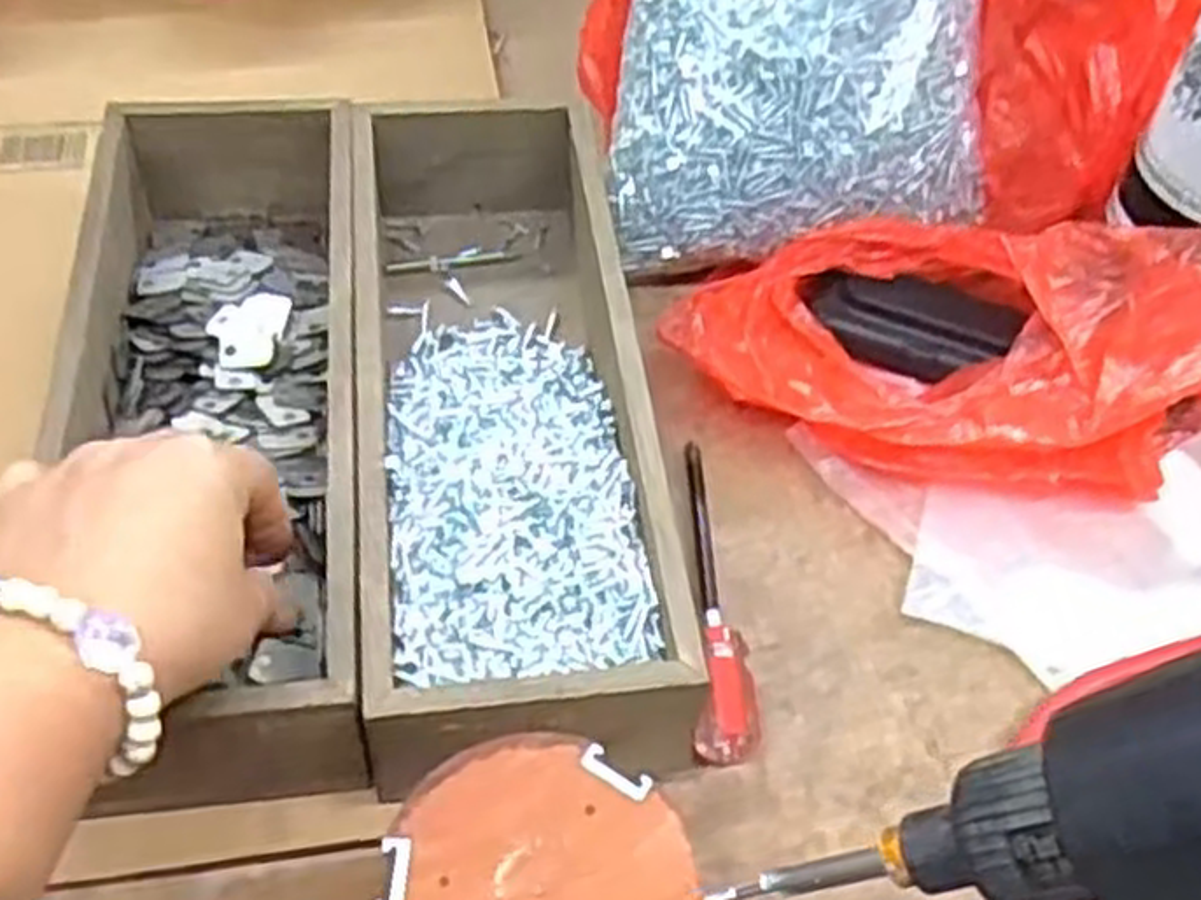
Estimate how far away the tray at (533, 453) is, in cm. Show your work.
Edges: (520, 108), (533, 731)
Real size ≈ 23.4 cm
Size in pixels = √((533 − 520)² + (731 − 108)²) = 623 px
Focal length ≈ 1230 px
Depth = focal length × real size ÷ size in pixels = 1230 × 23.4 ÷ 623 = 46.2 cm
